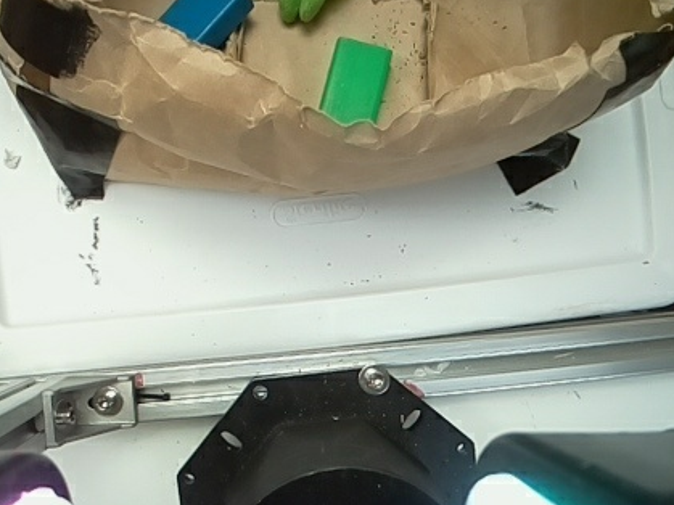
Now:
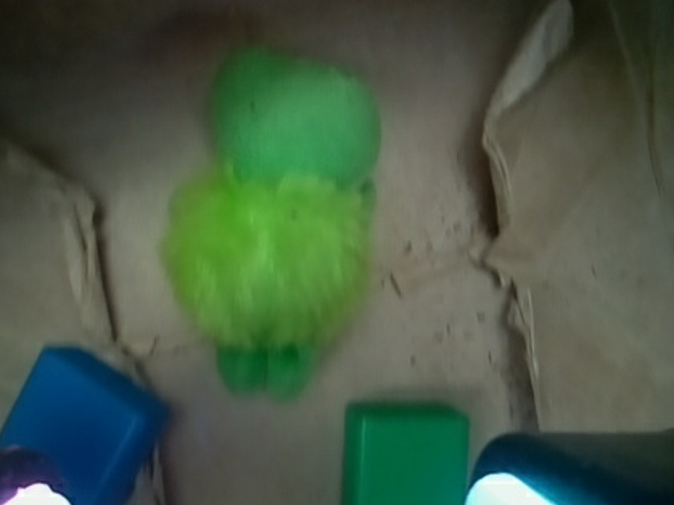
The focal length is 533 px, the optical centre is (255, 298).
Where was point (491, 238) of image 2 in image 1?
out of view
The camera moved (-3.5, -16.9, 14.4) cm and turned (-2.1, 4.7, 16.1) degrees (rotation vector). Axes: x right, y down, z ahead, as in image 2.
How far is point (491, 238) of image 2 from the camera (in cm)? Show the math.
Same point in image 1: out of view, so can't triangulate
Depth by eye ≈ 11.6 cm
